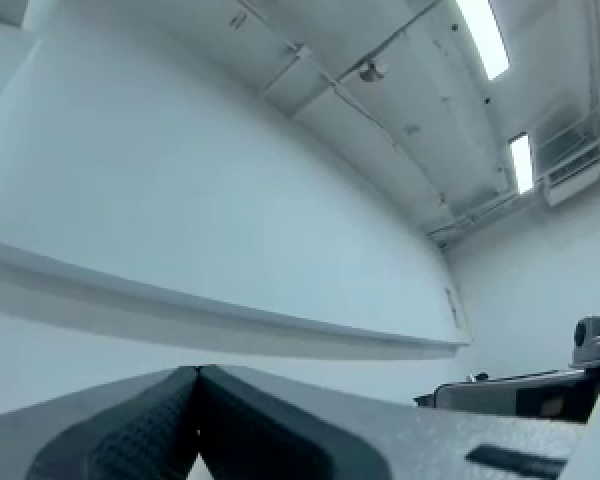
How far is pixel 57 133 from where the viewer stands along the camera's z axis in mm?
738

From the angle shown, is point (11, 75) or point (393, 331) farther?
point (393, 331)

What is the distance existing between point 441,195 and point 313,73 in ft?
8.032

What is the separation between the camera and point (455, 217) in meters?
4.642

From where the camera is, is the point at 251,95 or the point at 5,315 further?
the point at 251,95

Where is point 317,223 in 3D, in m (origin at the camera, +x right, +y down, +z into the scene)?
(0.108, -0.106, 1.958)

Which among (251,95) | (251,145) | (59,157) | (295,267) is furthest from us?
(251,95)

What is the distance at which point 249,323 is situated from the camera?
134.8cm

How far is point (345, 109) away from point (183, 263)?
202.2cm

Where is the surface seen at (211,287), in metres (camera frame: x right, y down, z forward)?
(-0.311, 0.174, 1.052)

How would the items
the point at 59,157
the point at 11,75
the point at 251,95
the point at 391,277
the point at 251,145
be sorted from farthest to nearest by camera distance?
the point at 391,277
the point at 251,95
the point at 251,145
the point at 59,157
the point at 11,75

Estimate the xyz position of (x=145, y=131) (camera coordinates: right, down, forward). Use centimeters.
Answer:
(-61.9, -45.9, 108.0)

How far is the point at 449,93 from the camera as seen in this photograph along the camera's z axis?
2809 millimetres

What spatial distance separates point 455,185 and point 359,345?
3045 mm

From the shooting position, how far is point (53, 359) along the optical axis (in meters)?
0.637

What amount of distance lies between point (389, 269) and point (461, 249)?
3265mm

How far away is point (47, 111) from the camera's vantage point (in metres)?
0.728

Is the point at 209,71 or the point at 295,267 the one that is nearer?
the point at 295,267

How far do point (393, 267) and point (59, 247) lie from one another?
2649mm

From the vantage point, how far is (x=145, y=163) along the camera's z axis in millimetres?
1016

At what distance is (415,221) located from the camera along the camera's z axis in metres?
4.368

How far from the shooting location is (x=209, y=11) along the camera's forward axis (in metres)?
1.512

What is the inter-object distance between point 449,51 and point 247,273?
2511 millimetres
